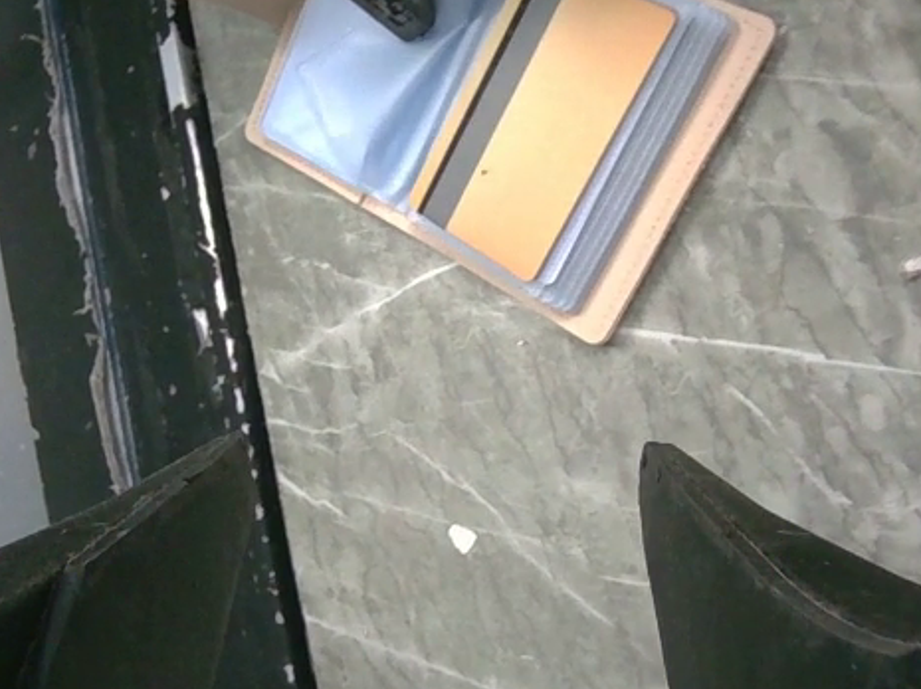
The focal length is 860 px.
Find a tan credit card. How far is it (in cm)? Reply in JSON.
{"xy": [571, 46], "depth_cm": 26.3}
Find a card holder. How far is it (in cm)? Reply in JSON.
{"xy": [403, 119], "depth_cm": 28.7}
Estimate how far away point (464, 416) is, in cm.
28.8
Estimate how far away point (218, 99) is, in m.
0.330
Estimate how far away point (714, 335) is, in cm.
25.2
